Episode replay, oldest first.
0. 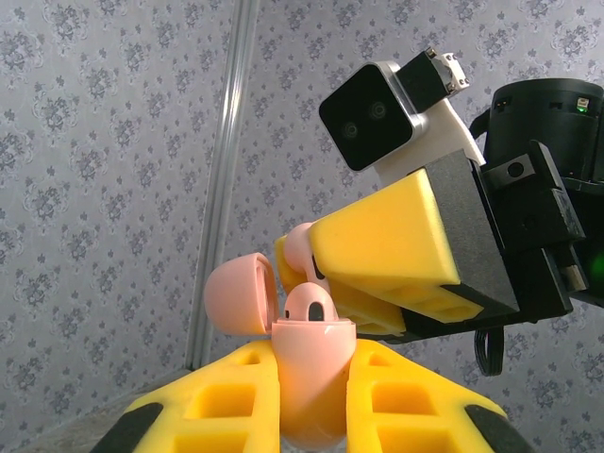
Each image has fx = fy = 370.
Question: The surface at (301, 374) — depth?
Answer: 7.9 centimetres

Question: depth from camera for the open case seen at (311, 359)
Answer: 7.9 centimetres

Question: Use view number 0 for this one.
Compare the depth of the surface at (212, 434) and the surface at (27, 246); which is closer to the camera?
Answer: The surface at (212, 434)

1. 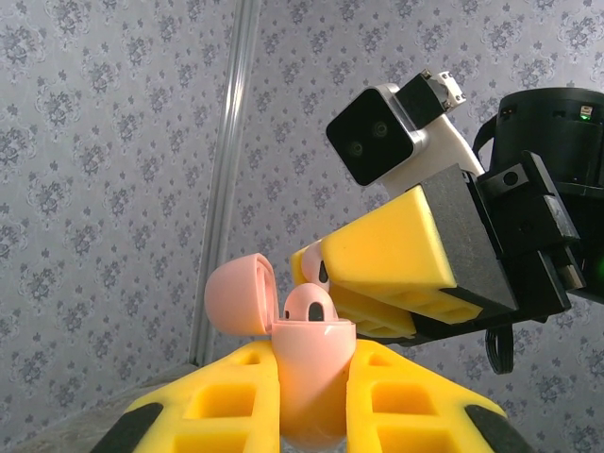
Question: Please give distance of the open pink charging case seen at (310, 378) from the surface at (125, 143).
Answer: 66.6 centimetres

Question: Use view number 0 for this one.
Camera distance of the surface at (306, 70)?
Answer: 80.2 centimetres

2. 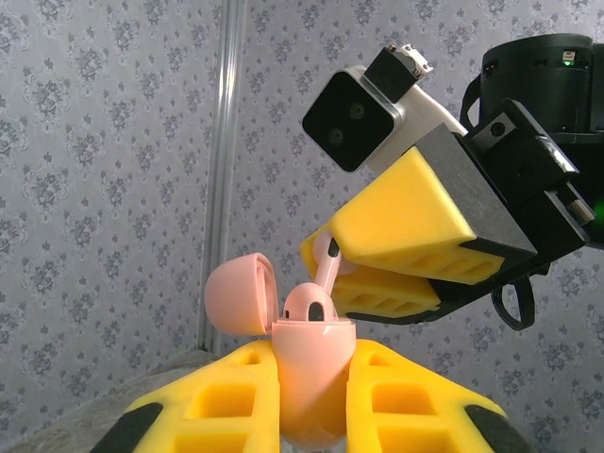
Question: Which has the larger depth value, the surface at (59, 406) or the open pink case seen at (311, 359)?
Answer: The surface at (59, 406)

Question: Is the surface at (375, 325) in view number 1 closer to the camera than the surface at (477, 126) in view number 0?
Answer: Yes

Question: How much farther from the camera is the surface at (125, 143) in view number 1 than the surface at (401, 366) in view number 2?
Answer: 56.2 centimetres

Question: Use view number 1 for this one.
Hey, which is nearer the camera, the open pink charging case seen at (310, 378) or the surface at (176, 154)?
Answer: The open pink charging case seen at (310, 378)

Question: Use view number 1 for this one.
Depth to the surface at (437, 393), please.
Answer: 7.0 centimetres

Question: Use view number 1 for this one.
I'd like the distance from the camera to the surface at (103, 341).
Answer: 66.2 centimetres

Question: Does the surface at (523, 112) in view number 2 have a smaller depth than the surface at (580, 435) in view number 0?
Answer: Yes

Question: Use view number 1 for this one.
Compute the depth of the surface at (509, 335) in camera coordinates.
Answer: 19.0 centimetres

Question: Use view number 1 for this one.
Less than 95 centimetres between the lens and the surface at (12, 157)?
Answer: Yes

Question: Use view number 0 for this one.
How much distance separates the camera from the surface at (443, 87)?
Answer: 16.7 centimetres

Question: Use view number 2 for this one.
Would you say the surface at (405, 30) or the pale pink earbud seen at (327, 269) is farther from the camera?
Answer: The surface at (405, 30)

